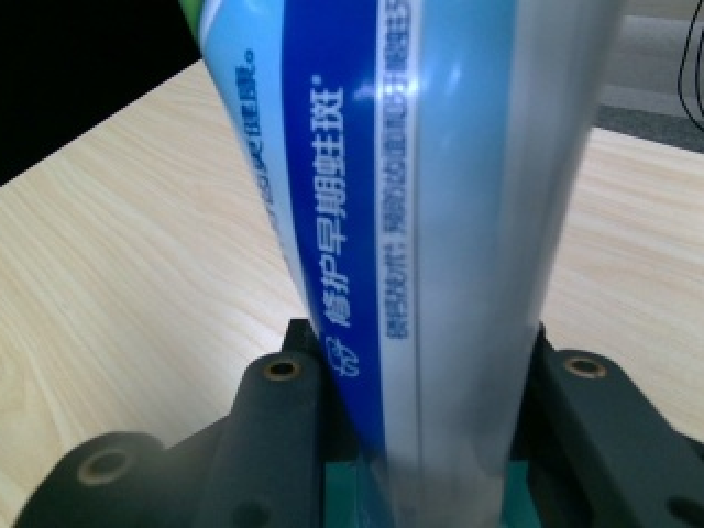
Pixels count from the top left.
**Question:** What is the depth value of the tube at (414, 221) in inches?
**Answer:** It's about 2.1 in away.

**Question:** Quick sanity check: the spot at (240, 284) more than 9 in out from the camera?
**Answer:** yes

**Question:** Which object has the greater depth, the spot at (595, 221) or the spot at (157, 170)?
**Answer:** The spot at (157, 170), it's more distant.

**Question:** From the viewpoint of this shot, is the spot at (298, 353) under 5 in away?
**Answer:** yes

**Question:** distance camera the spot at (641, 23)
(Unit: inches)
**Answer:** The camera is 46.9 in from the spot at (641, 23).

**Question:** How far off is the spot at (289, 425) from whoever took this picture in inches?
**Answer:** Around 2.4 in.

